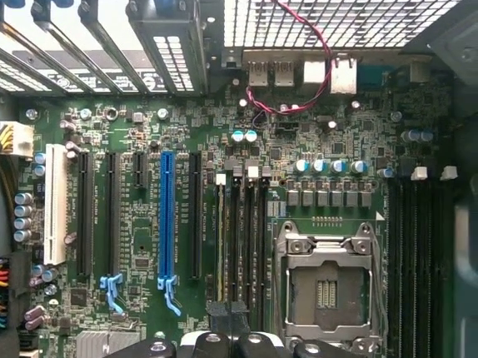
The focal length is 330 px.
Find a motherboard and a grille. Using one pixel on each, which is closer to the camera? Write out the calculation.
Motherboard: pixel (175, 207), depth: about 24.3 cm
Grille: pixel (356, 16), depth: about 16.6 cm
Compare the depths: 16.6 < 24.3
Closer: grille
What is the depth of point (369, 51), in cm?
20.6
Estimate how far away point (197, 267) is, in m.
0.237
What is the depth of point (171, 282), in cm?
23.0
